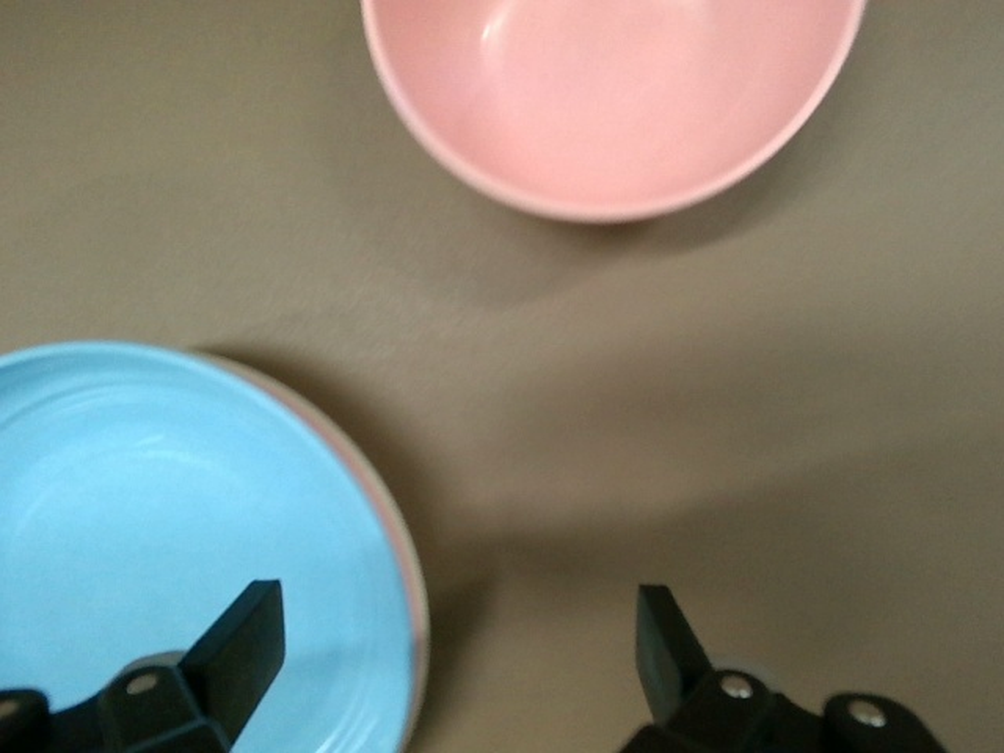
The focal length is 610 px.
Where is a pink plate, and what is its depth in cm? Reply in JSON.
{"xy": [587, 110], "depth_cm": 20.4}
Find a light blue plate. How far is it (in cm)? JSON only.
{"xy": [162, 485], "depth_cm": 23.3}
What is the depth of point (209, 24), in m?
0.229
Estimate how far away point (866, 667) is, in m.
0.218
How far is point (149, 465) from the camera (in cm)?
23.3
